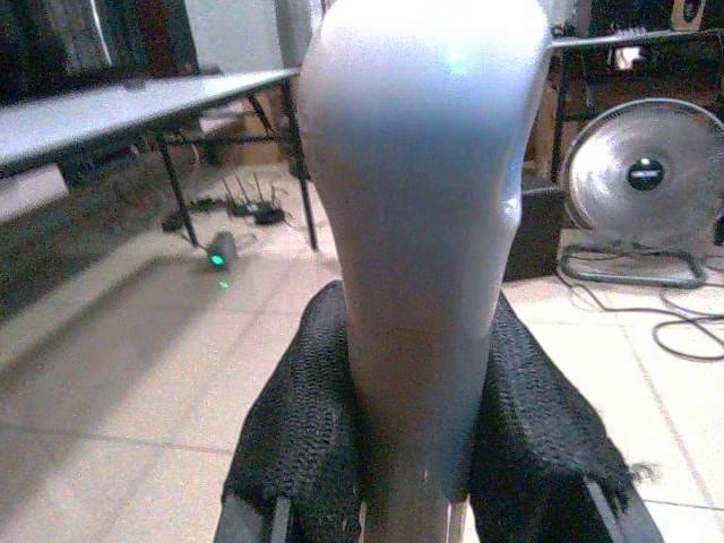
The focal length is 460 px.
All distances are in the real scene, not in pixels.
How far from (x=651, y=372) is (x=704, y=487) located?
26.3cm

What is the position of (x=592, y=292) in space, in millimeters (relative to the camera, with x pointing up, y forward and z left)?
(-58, 1261, -619)

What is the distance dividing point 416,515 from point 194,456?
96.0 cm

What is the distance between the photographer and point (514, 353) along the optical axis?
66 millimetres

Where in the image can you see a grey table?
(136, 108)

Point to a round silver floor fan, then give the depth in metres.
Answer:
(643,181), 1.224 metres

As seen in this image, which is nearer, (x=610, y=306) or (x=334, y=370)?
(x=334, y=370)

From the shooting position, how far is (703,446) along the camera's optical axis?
0.828 meters

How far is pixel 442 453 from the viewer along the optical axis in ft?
0.210

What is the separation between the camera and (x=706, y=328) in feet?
3.573

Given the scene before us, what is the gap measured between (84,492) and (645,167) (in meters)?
1.491

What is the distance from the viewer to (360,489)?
0.057 metres

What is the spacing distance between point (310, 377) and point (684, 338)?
4.130 feet

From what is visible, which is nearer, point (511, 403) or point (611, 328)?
point (511, 403)

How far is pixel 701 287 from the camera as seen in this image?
4.057 feet

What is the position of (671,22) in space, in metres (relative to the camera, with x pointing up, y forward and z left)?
(0.732, 1.346, -0.893)

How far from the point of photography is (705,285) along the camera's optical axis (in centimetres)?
124.6

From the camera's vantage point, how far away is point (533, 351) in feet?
0.219

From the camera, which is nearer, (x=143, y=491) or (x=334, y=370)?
(x=334, y=370)
